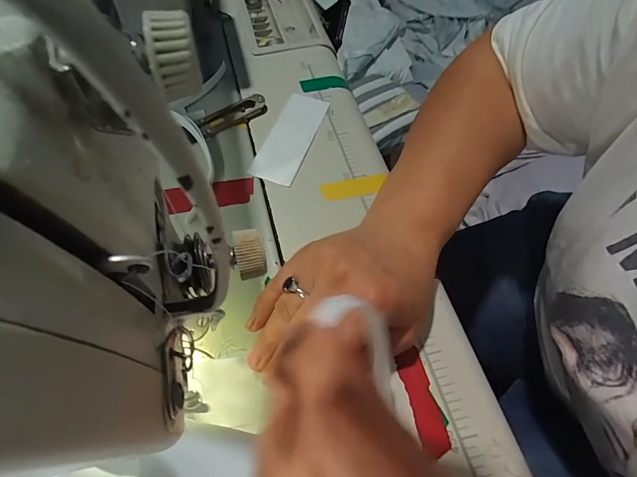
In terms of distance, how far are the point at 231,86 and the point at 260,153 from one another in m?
0.094

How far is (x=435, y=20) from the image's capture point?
4.781 ft

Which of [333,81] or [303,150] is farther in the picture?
[333,81]

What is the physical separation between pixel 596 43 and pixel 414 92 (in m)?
1.295

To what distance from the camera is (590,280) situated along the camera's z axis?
10.33 inches

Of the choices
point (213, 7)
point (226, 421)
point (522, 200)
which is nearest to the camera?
point (226, 421)

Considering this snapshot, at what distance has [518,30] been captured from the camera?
0.291 meters

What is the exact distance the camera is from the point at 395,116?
81.7 cm

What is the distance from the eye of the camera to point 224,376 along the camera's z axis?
23.1cm

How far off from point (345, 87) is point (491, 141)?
15.3 centimetres

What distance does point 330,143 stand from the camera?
1.090 feet

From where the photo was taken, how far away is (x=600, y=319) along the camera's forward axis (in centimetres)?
26.1

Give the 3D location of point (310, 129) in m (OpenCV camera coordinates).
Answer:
(-0.009, -0.102, 0.341)

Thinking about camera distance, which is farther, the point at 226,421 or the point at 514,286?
the point at 514,286

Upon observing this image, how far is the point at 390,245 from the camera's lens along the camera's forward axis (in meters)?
0.231

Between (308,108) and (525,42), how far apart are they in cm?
17.3

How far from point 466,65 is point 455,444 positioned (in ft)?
0.914

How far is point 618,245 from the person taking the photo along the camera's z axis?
0.788 ft

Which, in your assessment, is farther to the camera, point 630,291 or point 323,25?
point 323,25

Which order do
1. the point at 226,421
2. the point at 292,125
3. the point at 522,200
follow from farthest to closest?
the point at 522,200 → the point at 292,125 → the point at 226,421

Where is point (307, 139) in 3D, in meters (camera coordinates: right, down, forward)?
(-0.012, -0.091, 0.336)

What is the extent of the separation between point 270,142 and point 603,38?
0.228 m

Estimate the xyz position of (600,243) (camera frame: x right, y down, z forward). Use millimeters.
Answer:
(175, 3, 253)
